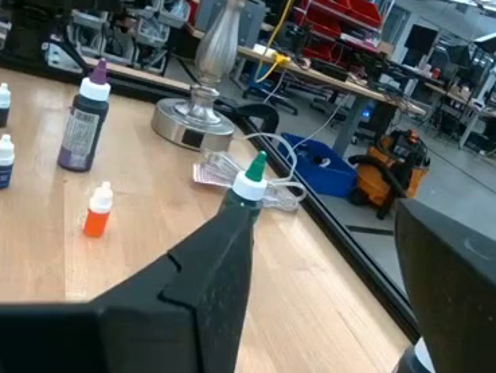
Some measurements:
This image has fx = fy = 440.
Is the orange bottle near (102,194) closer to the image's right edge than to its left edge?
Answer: No
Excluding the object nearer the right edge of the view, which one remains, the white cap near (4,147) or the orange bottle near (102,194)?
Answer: The white cap
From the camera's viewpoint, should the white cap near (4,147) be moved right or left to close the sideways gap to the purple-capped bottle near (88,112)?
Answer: Right
